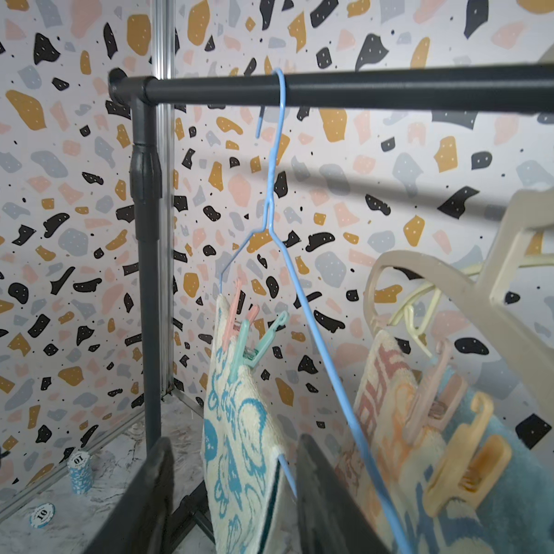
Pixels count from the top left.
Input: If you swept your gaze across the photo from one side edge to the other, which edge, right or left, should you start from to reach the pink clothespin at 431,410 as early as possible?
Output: Right
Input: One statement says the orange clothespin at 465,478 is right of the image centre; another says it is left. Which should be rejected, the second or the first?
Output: The second
